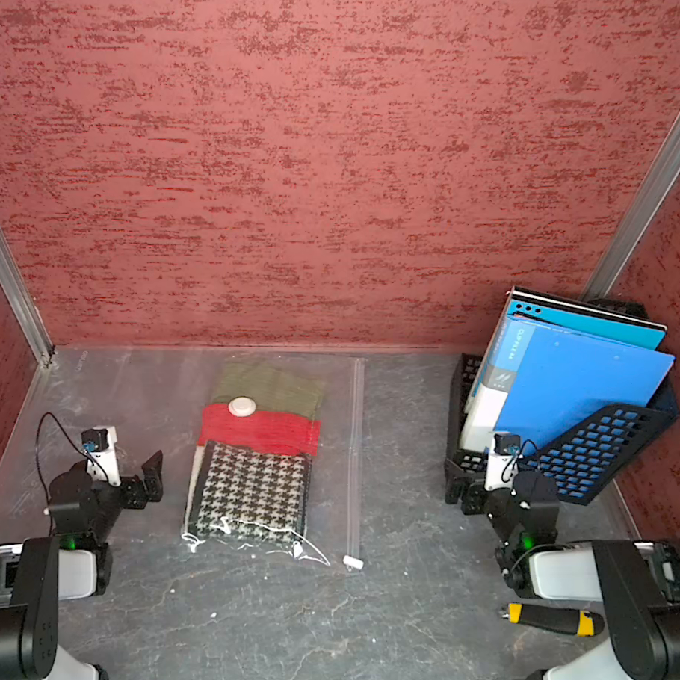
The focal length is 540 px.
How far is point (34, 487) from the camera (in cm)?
99.8
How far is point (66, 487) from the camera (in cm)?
72.6
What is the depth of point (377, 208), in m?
0.98
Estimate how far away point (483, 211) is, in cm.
99.4
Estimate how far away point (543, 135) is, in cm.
89.1
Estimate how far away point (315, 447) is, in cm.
105.1
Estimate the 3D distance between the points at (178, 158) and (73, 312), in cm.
44.9
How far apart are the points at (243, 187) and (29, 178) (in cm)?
37.4
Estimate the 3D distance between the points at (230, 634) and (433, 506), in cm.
42.3
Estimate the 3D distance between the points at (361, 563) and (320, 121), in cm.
71.6
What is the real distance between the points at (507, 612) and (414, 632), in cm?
15.4
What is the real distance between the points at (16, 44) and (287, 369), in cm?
71.6
